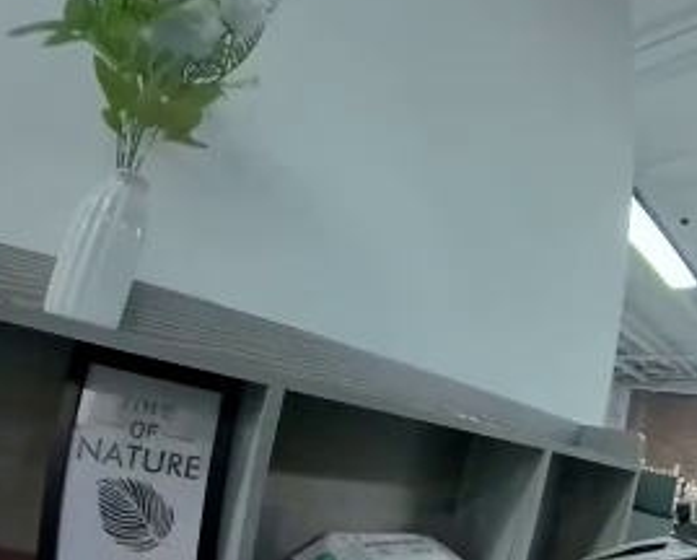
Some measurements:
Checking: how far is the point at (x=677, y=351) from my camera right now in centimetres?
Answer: about 298.7 centimetres
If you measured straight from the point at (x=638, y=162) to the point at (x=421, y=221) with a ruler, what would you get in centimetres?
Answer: about 199.4 centimetres
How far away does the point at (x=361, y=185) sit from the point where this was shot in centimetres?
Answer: about 48.8 centimetres
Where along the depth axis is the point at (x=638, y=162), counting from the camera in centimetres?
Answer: about 180.4 centimetres
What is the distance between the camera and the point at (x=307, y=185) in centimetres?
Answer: about 45.8 centimetres
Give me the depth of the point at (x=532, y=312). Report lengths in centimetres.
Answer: about 57.7 centimetres
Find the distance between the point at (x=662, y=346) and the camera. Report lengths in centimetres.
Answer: about 301.0 centimetres
